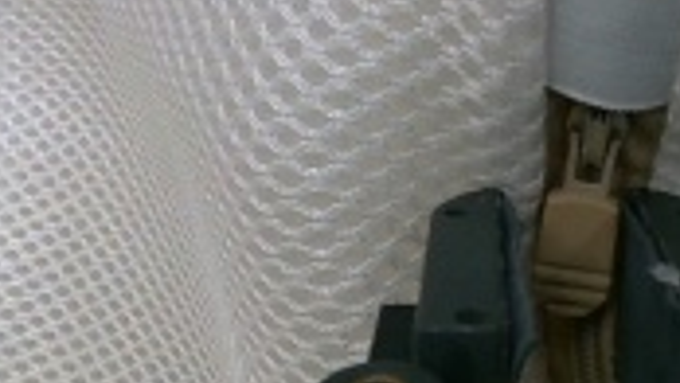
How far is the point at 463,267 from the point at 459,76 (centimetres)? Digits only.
3.5
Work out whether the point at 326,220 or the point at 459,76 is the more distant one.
point at 326,220
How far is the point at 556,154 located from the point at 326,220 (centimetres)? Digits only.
4.3
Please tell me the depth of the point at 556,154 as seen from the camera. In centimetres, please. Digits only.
11.9
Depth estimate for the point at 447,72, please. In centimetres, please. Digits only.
11.6
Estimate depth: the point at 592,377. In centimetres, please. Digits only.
11.9
